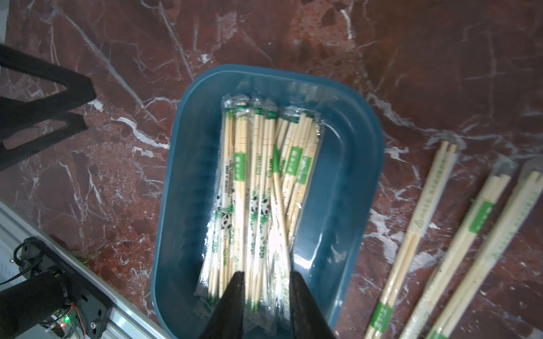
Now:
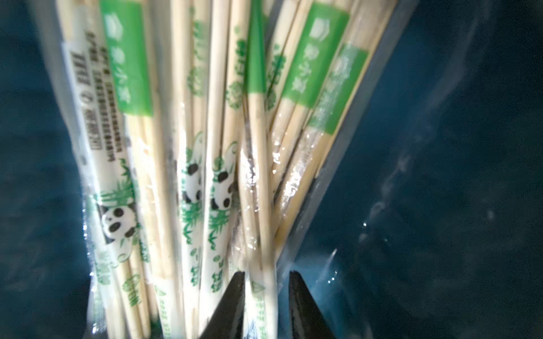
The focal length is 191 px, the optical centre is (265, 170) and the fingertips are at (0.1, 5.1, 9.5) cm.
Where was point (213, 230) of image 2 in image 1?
[261, 223]
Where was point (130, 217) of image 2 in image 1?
[230, 219]
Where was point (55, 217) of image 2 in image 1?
[195, 225]
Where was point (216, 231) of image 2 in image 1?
[262, 224]
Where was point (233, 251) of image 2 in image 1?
[269, 236]
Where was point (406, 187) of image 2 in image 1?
[336, 204]
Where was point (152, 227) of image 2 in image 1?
[238, 223]
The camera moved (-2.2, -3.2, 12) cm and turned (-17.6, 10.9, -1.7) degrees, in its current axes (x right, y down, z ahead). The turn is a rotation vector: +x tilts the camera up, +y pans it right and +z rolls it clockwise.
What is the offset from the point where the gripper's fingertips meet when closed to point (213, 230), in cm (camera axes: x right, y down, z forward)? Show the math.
Same point in image 1: (261, 223)
Lens distortion: small, but non-square pixels can throw off triangulation
Depth by eye ≈ 7.7 cm
Right of the camera = (x - centre x) · depth / focal length = (213 - 265) · 7.7 / 191 = -2.1 cm
Down from the camera = (y - centre y) · depth / focal length = (230 - 170) · 7.7 / 191 = 2.4 cm
Offset = (right, down, depth) - fingertips = (-2.1, 2.4, 7.7) - (0.1, 5.1, 9.5) = (-2.2, -2.7, -1.8) cm
Would the fingertips close on that exact spot? no
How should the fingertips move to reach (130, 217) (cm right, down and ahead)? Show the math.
Same point in image 1: (230, 219)
Lens distortion: small
Without the rotation = (230, 219) rotated by (17.6, -10.9, 1.7) degrees = (191, 158)
Disparity in x = 191 - 130 = 61 px
Pixels from centre = 191 - 265 = -74 px
Depth = (focal length · move right - pixels from centre · move ahead) / disparity = (191 · (-2.2) - (-74) · 12) / 61 = (-420.2 - (-888)) / 61 = 467.8 / 61 = 7.7 cm
Right of the camera = (x - centre x) · depth / focal length = (130 - 265) · 7.7 / 191 = -5.4 cm
Down from the camera = (y - centre y) · depth / focal length = (217 - 170) · 7.7 / 191 = 1.9 cm
Offset = (right, down, depth) - fingertips = (-5.4, 1.9, 7.7) - (0.1, 5.1, 9.5) = (-5.5, -3.2, -1.8) cm
Would the fingertips close on that exact spot? no
